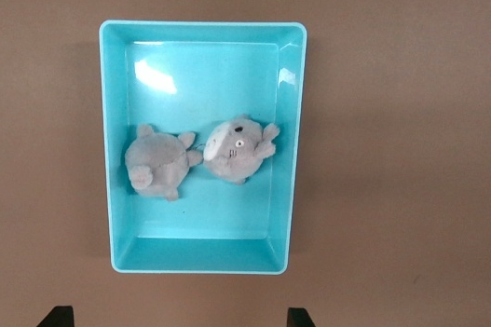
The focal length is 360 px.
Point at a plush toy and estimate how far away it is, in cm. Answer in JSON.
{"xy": [159, 162], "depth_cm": 49.3}
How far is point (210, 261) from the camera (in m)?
0.52
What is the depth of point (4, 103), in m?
0.53
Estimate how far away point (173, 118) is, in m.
0.54
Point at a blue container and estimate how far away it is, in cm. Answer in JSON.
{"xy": [176, 76], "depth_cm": 52.8}
